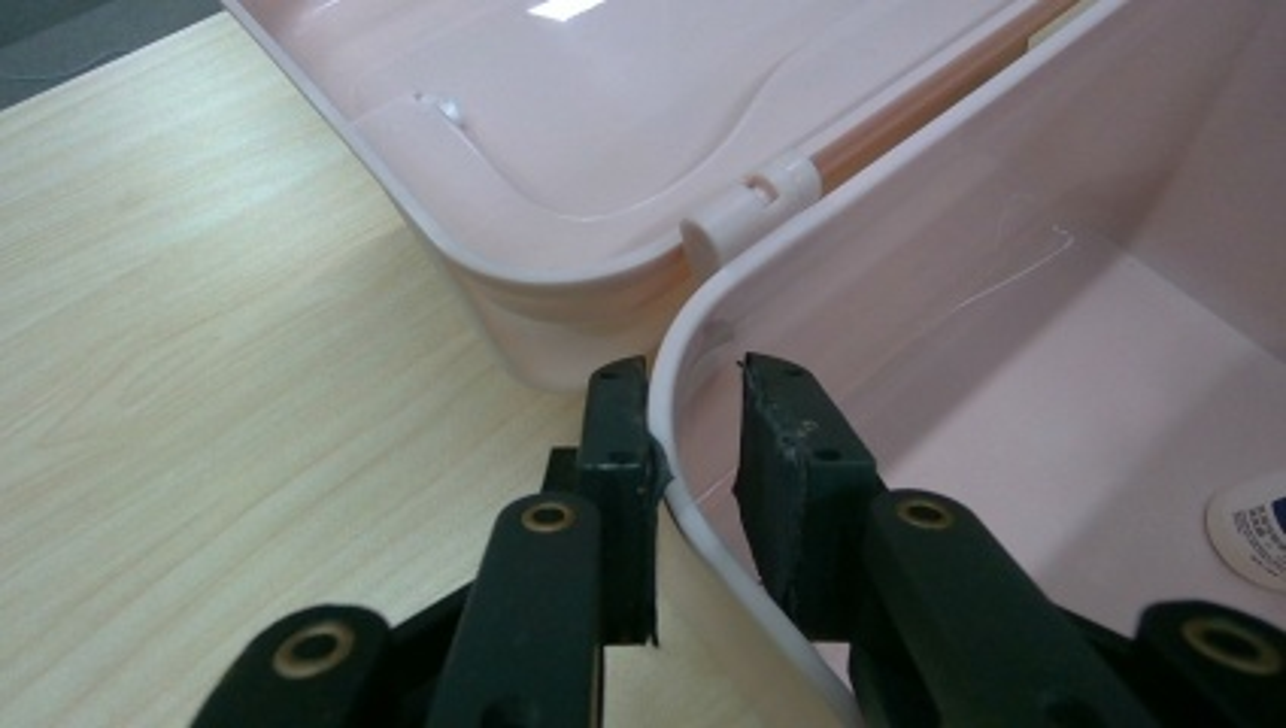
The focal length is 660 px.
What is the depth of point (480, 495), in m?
0.206
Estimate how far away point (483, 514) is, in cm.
20.3
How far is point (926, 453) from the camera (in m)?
0.205
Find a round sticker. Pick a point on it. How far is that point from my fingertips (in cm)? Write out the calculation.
Where the fingertips would meet: at (699, 408), depth ≈ 11.4 cm
Round sticker: at (1251, 526), depth ≈ 19.0 cm
Forward = object depth - fingertip depth = 19.0 - 11.4 = 7.6 cm
Right of the fingertips ≈ 16.7 cm
Down from the fingertips ≈ 4.0 cm
Straight-line distance = √(forward² + right² + down²) = √(7.6² + 16.7² + 4.0²) = 18.8 cm
